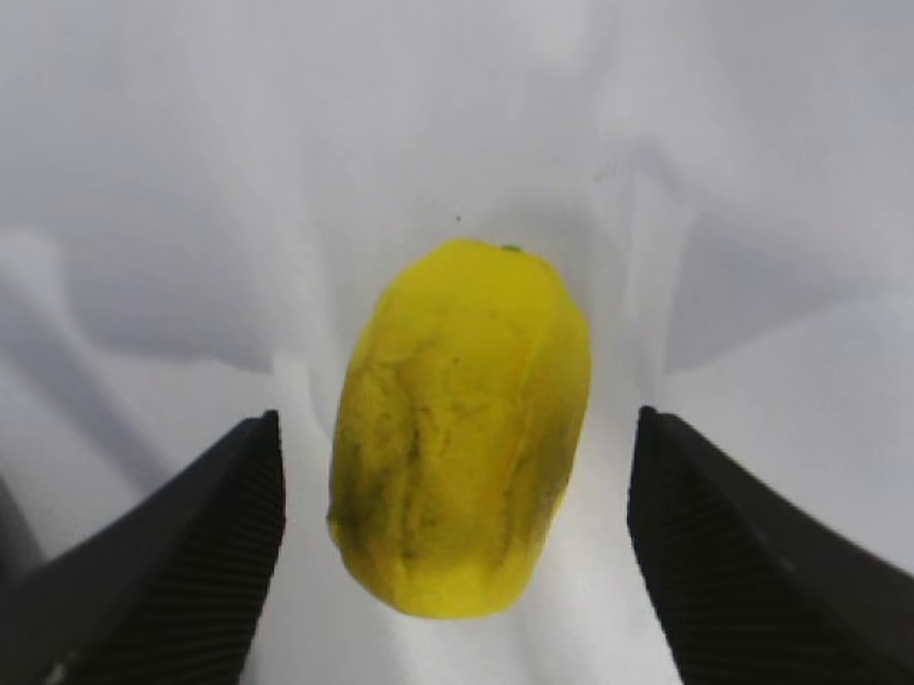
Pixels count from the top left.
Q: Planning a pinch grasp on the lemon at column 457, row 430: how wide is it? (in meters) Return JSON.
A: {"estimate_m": 0.042}
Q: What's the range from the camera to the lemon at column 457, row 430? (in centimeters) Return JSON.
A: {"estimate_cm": 10.6}
